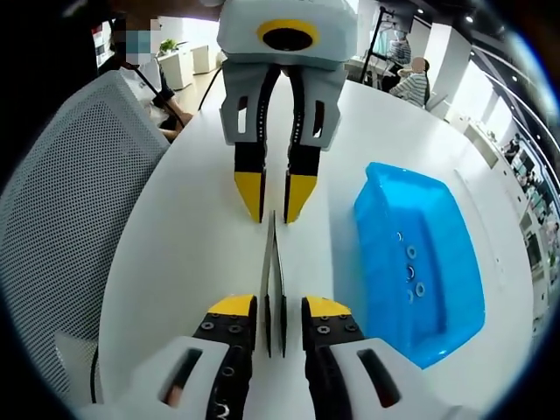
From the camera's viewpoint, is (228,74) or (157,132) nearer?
(228,74)

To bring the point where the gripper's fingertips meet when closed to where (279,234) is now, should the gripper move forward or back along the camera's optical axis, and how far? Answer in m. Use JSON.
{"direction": "forward", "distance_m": 0.034}

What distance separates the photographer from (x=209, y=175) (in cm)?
19.1

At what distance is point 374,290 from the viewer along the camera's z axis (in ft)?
0.393

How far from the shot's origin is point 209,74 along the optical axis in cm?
278.4

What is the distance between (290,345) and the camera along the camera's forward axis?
0.109 m

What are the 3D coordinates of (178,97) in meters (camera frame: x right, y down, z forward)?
(-1.537, -1.756, 2.064)

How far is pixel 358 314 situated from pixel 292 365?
6.5 centimetres

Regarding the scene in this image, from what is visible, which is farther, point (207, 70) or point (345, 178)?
point (207, 70)

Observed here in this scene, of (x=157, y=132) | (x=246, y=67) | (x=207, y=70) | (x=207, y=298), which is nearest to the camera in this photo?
(x=246, y=67)

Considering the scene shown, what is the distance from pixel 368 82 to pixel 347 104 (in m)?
2.112

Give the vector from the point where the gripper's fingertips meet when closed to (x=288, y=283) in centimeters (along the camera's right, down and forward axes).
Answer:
(0.2, -0.8, 1.0)

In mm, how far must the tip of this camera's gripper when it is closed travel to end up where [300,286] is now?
16

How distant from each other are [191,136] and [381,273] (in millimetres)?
283

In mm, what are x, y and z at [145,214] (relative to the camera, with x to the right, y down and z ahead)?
(-141, 1, 155)

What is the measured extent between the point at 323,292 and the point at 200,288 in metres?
0.096

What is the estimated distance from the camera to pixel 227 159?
8.16 inches

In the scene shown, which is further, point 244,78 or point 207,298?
point 207,298

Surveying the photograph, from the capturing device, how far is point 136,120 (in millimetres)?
166

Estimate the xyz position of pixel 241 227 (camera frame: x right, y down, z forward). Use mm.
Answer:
(-34, 11, 160)

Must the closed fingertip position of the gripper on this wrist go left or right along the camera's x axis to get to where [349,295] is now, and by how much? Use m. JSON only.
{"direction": "right", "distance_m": 0.052}

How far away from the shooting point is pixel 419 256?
15.2cm

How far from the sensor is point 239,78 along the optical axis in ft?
0.319

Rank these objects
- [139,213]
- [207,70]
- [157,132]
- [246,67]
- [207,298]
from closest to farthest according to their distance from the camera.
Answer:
1. [246,67]
2. [207,298]
3. [139,213]
4. [157,132]
5. [207,70]

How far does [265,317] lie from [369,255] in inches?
3.77

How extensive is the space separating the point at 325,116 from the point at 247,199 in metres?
0.086

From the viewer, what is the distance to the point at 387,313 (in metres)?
0.096
